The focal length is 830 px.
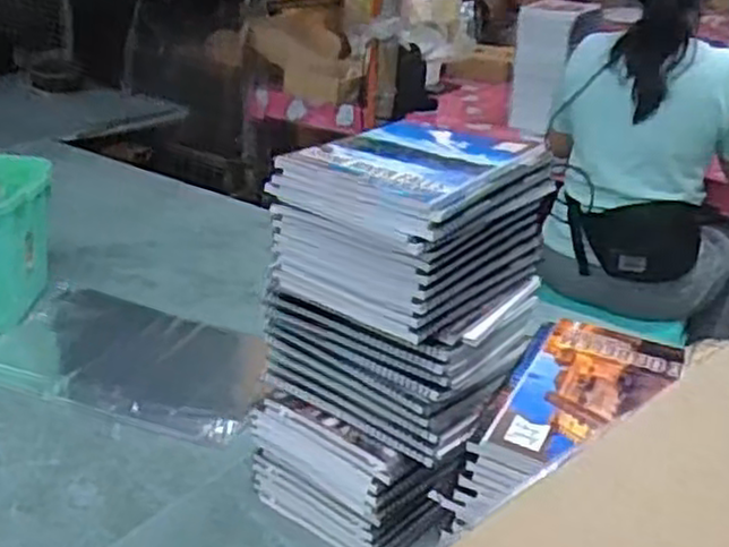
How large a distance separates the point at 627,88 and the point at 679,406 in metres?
1.545

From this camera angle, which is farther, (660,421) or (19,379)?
(19,379)

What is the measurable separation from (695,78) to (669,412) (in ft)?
5.061

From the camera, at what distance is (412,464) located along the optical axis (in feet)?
2.370

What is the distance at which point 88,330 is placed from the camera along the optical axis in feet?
4.022

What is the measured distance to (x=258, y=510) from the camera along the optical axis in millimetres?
832

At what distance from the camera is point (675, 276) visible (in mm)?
1902

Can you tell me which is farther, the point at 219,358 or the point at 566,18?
the point at 566,18

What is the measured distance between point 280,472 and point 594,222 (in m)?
1.286

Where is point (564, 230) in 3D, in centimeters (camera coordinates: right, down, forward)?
(47.3, -10.3, 200.7)

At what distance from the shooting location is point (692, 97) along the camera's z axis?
1.759 m

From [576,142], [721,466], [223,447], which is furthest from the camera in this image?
[576,142]

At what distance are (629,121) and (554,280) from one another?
0.396 m

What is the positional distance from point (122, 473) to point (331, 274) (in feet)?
1.184

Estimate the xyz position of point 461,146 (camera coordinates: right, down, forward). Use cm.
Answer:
(8.8, -11.6, 76.5)

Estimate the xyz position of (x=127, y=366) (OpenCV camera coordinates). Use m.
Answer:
(-0.320, 0.125, 1.099)

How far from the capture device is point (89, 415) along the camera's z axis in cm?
97.2

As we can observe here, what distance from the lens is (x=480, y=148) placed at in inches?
29.92

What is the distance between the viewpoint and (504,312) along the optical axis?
75.1 centimetres

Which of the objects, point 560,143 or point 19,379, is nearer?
point 19,379

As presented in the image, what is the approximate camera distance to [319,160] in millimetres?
698

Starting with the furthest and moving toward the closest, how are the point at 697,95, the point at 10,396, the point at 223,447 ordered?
1. the point at 697,95
2. the point at 10,396
3. the point at 223,447

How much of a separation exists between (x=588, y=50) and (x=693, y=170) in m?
0.382
